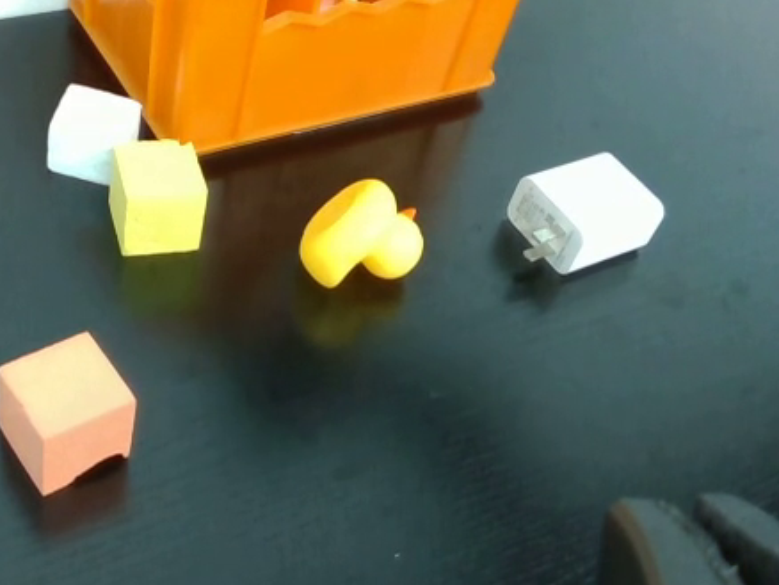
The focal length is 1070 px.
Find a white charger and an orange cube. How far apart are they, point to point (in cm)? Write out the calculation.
White charger: at (584, 212), depth: about 49.8 cm
Orange cube: at (66, 406), depth: about 37.4 cm
Offset in the image plane: about 23.0 cm
Depth offset = 49.8 - 37.4 = 12.4 cm
Distance = sqrt(offset in the image plane^2 + depth offset^2) = sqrt(23.0^2 + 12.4^2) = 26.1 cm
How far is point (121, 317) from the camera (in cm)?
45.3
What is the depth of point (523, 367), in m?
0.469
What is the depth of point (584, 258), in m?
0.499
